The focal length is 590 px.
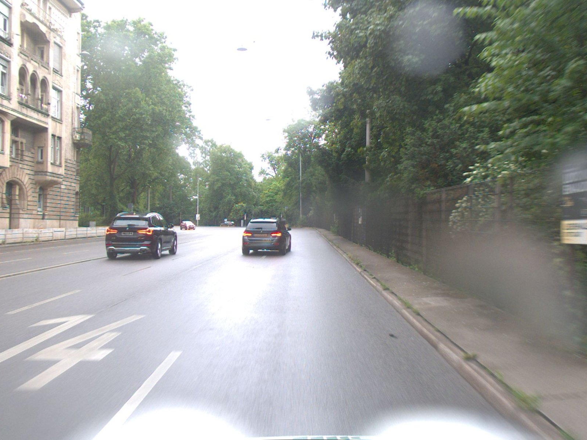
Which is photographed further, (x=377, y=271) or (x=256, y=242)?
(x=256, y=242)

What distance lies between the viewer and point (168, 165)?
68.0 m

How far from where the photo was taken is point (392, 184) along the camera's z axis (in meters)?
23.3

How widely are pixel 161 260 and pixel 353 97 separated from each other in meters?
8.45

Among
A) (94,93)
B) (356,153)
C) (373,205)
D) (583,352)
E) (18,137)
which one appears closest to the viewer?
(583,352)

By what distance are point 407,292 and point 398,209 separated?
307 inches

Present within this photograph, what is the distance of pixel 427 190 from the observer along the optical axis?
14.2 metres

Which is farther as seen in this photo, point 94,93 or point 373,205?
point 94,93

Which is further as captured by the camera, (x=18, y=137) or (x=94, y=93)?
(x=94, y=93)

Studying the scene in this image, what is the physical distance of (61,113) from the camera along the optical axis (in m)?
46.1

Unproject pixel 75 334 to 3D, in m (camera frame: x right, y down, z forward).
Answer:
(-2.81, 1.41, 7.73)

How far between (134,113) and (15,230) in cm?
3141

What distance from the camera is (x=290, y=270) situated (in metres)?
17.3

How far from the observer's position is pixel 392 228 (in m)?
19.8

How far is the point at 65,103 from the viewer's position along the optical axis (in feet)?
152

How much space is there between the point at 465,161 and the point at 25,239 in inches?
1175

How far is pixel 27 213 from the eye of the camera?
4230 centimetres

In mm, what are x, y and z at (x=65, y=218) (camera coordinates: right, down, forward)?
(-18697, -117, 49003)

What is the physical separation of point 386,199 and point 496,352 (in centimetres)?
1565

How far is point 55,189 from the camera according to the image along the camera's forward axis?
47.2 meters

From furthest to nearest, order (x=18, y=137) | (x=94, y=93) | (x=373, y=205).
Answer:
(x=94, y=93) → (x=18, y=137) → (x=373, y=205)

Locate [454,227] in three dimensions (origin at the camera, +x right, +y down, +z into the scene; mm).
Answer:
(3222, 149, 11757)

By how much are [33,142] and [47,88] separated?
12.9ft
